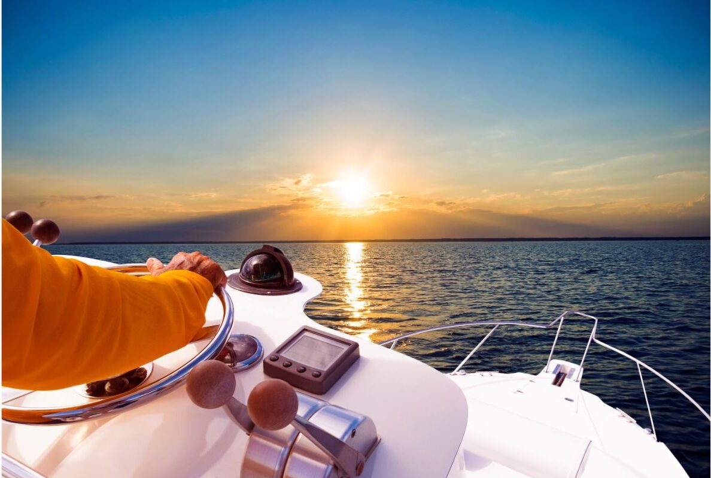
larger camera distance the spot at (x=76, y=306) or the railing stanchion at (x=647, y=403): The railing stanchion at (x=647, y=403)
the spot at (x=35, y=362) distance from lens: 82.0 centimeters
est. distance the railing stanchion at (x=647, y=403) to the spot at (x=173, y=314): 330.9 centimeters
the spot at (x=168, y=409) z distance from camera: 103.7 centimeters
camera range to the spot at (x=173, y=314): 97.1 centimeters
